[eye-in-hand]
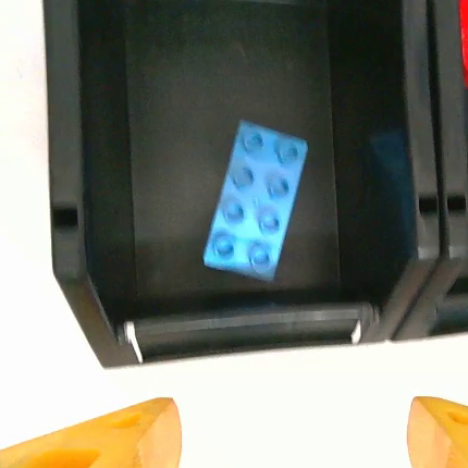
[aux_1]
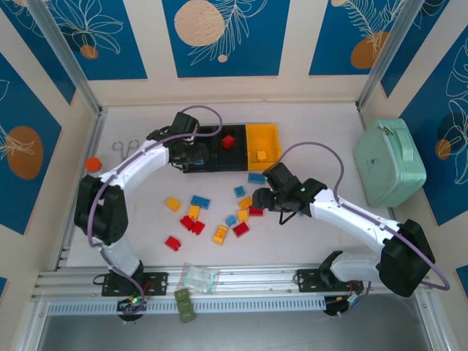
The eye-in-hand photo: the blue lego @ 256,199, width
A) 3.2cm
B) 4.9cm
A)
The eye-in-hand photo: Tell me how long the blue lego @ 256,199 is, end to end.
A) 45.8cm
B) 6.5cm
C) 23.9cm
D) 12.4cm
B)
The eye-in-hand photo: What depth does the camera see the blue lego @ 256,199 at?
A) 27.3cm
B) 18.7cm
B)
